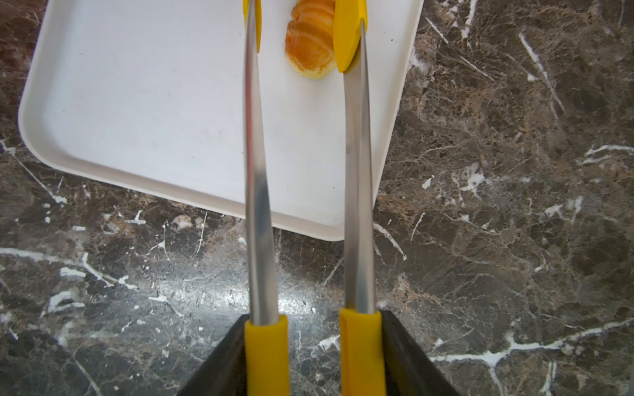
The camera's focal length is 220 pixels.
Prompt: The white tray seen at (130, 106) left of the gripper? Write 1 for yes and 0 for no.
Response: 1

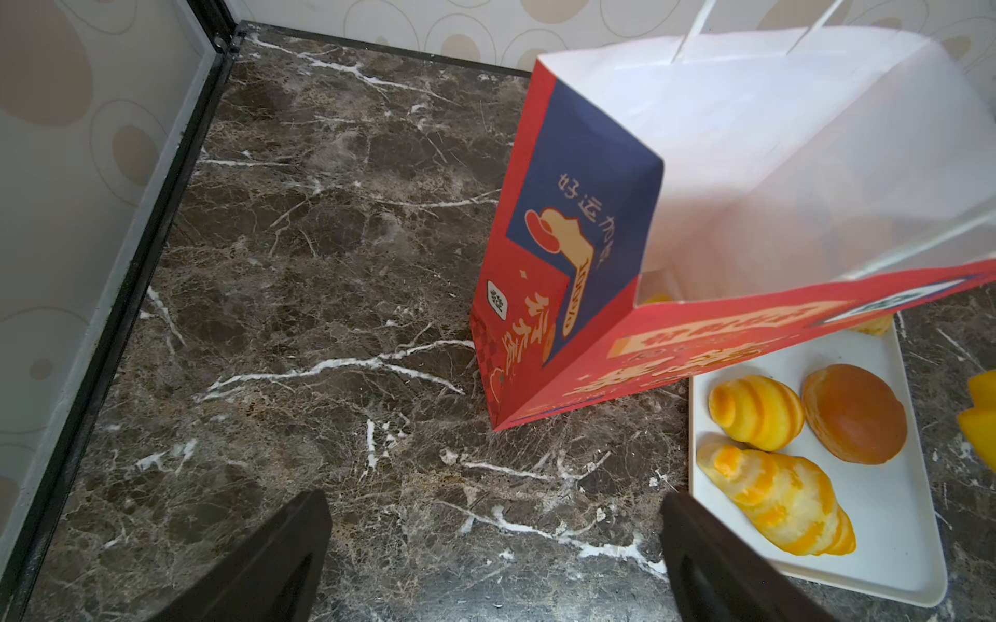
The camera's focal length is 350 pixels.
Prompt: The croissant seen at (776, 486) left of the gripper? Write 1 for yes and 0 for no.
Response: 0

